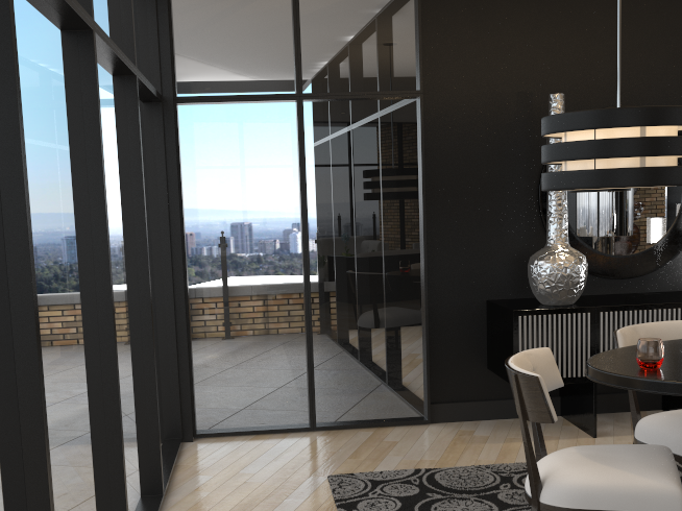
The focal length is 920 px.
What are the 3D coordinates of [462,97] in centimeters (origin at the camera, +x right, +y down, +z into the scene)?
(74, -95, 570)

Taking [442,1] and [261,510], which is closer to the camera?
[261,510]

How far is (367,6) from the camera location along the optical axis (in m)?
5.61

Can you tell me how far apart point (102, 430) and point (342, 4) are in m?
3.29

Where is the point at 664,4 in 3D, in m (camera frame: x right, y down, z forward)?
(1.98, -1.53, 5.80)

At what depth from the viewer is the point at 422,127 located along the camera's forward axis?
5.63m

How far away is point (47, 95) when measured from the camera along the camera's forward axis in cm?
266

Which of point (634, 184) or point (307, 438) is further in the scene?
point (307, 438)

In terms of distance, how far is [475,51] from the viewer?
569 centimetres

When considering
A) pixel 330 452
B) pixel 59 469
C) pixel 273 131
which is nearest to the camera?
pixel 59 469

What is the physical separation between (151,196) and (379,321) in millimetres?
1602

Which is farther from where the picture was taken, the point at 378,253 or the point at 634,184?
the point at 378,253

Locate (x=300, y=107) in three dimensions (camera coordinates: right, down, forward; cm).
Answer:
(-24, -87, 554)

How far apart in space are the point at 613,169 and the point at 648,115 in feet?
0.66

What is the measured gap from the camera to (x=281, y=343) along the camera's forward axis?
18.5ft

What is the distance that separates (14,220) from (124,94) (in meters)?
2.23

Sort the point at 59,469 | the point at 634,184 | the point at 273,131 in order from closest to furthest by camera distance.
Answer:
the point at 59,469 < the point at 634,184 < the point at 273,131

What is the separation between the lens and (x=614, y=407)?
19.3ft

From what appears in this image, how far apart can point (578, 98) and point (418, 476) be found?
2609 mm

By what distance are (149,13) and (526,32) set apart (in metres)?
2.24

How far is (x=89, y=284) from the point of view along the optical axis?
3109mm

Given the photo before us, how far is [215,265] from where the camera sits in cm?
558

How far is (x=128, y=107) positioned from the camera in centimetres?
428
